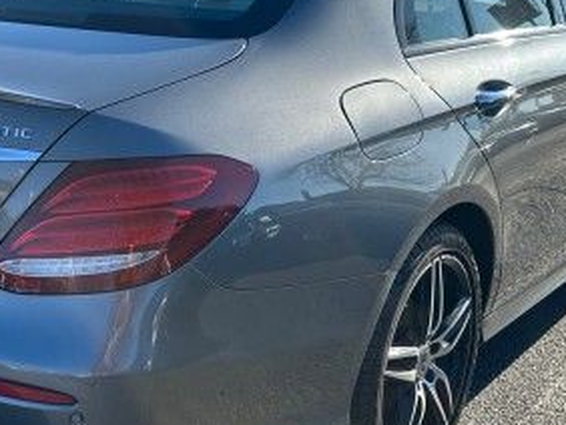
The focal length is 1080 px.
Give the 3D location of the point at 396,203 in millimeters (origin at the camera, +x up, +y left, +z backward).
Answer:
(21, -267, -2620)

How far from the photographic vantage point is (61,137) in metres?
2.06

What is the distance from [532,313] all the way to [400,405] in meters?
1.83

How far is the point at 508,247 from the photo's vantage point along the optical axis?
3.36 meters

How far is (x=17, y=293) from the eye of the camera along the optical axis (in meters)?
2.05

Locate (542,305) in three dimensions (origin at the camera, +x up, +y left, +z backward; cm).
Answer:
(-40, -110, -474)

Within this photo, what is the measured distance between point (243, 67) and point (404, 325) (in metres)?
0.93

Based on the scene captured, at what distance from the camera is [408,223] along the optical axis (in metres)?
2.66

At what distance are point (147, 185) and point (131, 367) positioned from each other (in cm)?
35

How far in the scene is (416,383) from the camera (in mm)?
3008

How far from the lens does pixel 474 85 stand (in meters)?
3.05

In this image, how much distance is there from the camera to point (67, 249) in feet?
6.67

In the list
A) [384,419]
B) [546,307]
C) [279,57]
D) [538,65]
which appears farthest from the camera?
[546,307]

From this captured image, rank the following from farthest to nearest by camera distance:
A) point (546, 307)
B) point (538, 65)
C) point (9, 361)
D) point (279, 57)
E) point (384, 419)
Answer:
point (546, 307)
point (538, 65)
point (384, 419)
point (279, 57)
point (9, 361)

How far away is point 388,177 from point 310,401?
1.84 ft

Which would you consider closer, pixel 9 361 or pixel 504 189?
pixel 9 361

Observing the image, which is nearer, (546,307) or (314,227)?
(314,227)

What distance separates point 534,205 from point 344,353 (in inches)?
48.4

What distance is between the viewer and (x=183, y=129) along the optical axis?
2134mm

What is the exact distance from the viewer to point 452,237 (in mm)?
2952

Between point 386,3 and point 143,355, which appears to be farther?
point 386,3

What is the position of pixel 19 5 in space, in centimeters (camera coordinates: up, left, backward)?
(56, 71, -284)

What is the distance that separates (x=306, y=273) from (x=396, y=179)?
408 mm
